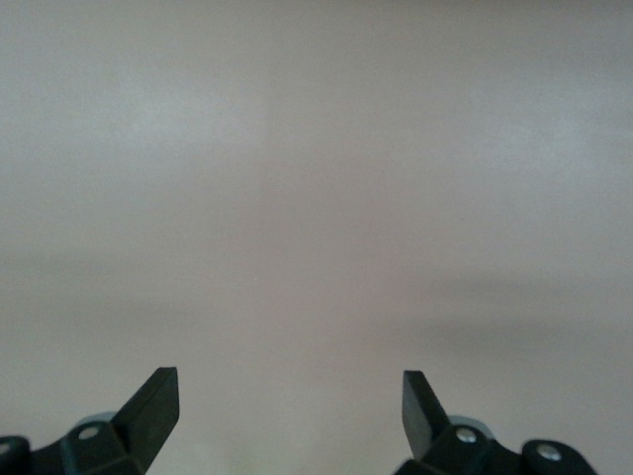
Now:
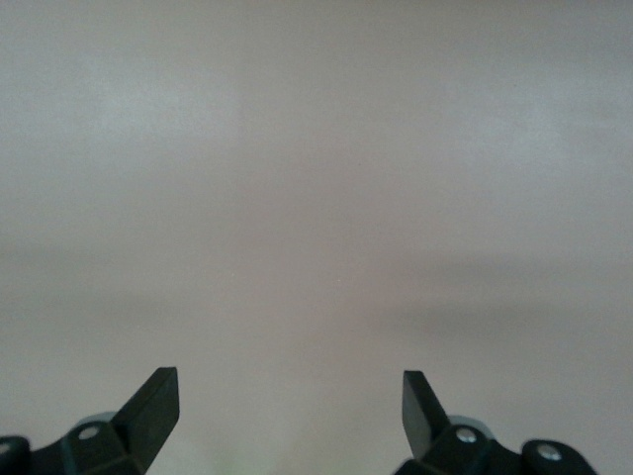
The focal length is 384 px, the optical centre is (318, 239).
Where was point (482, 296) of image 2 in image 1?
[505, 305]
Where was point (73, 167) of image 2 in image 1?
[105, 172]
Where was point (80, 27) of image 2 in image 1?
[117, 38]
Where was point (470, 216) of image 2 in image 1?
[494, 224]
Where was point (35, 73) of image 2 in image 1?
[74, 82]
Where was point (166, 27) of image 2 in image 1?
[198, 38]
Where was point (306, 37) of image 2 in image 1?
[332, 47]
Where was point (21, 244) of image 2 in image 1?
[53, 245]
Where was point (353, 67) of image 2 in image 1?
[378, 76]
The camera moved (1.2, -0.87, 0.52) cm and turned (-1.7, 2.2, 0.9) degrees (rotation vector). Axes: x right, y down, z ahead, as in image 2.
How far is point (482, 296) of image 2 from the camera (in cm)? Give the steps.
Same point in image 1: (505, 305)
Lens distortion: small
Corrected for the turn = (505, 305) rotated by (1.7, -2.2, -0.9) degrees = (487, 290)
Parallax in y = 290 - 296 = -6 px, too small to triangulate
Estimated depth ≈ 57.4 cm
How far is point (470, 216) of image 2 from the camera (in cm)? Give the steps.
Same point in image 1: (494, 224)
Lens distortion: small
Corrected for the turn = (494, 224) rotated by (1.7, -2.2, -0.9) degrees = (476, 210)
Parallax in x = 476 - 470 = 6 px, too small to triangulate
Estimated depth ≈ 55.1 cm
